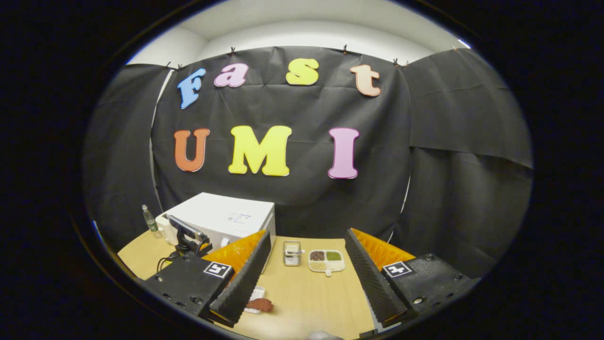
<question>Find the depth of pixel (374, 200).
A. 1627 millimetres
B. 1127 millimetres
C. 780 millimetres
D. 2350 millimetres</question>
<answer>C. 780 millimetres</answer>
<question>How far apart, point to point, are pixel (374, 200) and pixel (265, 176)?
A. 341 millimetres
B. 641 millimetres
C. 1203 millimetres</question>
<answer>B. 641 millimetres</answer>
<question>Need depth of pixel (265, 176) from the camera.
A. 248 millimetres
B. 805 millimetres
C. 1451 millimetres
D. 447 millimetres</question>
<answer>B. 805 millimetres</answer>
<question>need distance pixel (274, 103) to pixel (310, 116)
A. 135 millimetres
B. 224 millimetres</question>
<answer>B. 224 millimetres</answer>
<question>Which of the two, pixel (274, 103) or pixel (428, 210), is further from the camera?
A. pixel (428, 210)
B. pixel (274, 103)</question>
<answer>B. pixel (274, 103)</answer>
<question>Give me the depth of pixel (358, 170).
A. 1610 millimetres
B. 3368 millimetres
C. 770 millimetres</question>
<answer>C. 770 millimetres</answer>
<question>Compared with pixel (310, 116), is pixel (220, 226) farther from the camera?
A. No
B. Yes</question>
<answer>A. No</answer>
